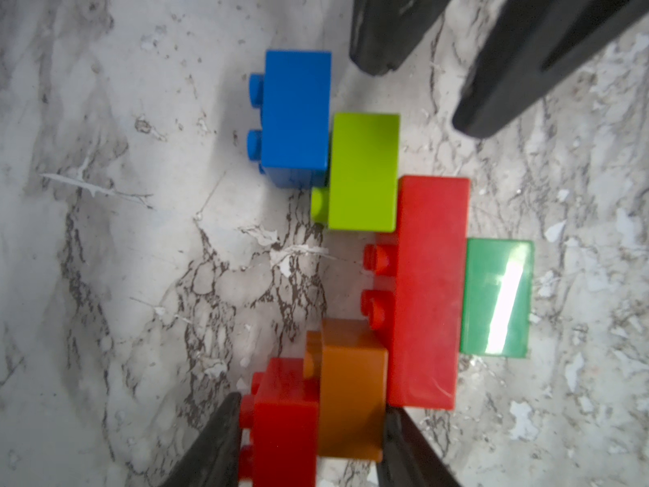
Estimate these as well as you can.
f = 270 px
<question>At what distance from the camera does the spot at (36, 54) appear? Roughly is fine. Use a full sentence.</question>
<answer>The range from the camera to the spot at (36, 54) is 105 millimetres.</answer>
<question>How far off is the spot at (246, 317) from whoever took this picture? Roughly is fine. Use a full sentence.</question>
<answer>The spot at (246, 317) has a depth from the camera of 112 millimetres.</answer>
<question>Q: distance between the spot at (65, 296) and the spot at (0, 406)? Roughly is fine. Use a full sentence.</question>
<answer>The estimated distance from the spot at (0, 406) to the spot at (65, 296) is 54 millimetres.</answer>
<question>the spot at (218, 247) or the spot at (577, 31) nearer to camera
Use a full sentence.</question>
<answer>Of the spot at (218, 247) and the spot at (577, 31), the one in front from the camera's view is the spot at (577, 31).</answer>
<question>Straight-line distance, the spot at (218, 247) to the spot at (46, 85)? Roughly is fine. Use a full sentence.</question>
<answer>The distance of the spot at (218, 247) from the spot at (46, 85) is about 94 millimetres.</answer>
